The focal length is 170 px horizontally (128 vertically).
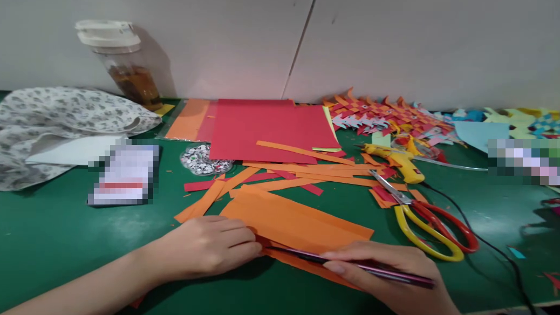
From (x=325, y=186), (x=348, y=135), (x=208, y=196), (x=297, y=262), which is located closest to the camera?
(x=297, y=262)

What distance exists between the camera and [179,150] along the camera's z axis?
0.981ft

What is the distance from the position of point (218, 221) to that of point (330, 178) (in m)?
0.231

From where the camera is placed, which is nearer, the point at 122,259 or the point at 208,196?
the point at 122,259

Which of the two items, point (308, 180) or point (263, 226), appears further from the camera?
point (308, 180)

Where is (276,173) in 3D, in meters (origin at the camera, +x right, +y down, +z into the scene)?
(-0.007, 0.039, 0.312)

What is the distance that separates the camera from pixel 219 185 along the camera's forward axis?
0.263 meters

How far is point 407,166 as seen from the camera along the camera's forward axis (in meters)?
0.381

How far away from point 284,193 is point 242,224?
116 mm

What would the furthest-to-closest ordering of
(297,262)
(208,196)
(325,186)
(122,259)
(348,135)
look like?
(348,135), (325,186), (208,196), (297,262), (122,259)

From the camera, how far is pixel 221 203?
24.1 centimetres

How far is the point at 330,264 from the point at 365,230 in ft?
0.411

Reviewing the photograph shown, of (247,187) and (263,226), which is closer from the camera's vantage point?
(263,226)

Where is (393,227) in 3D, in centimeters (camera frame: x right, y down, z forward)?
(17.4, 14.5, 27.9)

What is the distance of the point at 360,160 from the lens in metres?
0.391

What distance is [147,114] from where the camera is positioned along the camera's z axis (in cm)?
31.7

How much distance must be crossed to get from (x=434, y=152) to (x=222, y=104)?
548 millimetres

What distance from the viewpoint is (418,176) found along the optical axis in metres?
0.360

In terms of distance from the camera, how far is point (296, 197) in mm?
277

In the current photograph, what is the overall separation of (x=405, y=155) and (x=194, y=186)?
430 millimetres

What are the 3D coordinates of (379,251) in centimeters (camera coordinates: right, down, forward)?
(9.0, 11.5, 15.9)

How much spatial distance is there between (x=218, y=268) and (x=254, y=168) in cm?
20.7

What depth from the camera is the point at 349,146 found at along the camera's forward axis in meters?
0.424
